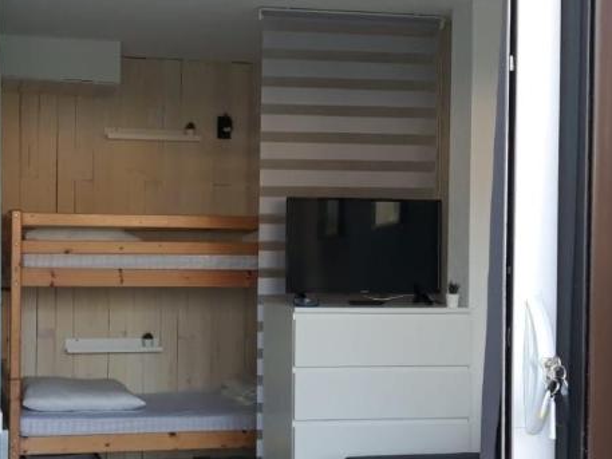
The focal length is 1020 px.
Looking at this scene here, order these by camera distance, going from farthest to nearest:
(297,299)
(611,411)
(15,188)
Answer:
(15,188) → (297,299) → (611,411)

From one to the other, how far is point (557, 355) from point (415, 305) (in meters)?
3.18

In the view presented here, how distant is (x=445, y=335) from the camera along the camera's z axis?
458 cm

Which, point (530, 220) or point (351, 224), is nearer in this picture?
point (530, 220)

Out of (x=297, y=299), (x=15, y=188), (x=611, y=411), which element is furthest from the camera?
(x=15, y=188)

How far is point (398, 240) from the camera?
191 inches

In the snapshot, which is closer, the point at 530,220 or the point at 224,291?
the point at 530,220

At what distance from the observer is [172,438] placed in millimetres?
5005

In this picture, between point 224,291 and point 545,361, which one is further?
point 224,291

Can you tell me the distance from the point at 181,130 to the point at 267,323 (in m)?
2.03

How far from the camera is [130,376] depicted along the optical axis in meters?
6.20

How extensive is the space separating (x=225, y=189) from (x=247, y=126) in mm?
424

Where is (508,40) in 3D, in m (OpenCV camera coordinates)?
(0.30, -0.28, 1.61)

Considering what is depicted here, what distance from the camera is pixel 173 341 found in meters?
6.28

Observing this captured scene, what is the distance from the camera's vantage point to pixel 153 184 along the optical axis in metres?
6.36

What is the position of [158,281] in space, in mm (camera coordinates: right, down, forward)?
(-764, 271, 5260)

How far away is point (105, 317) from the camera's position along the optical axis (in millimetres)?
6142

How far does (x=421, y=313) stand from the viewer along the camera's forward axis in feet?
15.0

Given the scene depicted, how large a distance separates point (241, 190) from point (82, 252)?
1.63m

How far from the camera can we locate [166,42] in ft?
19.1

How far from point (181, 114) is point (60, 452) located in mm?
2419

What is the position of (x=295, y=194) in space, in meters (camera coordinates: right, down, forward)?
(-0.06, -0.16, 4.90)

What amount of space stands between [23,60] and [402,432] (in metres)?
2.85
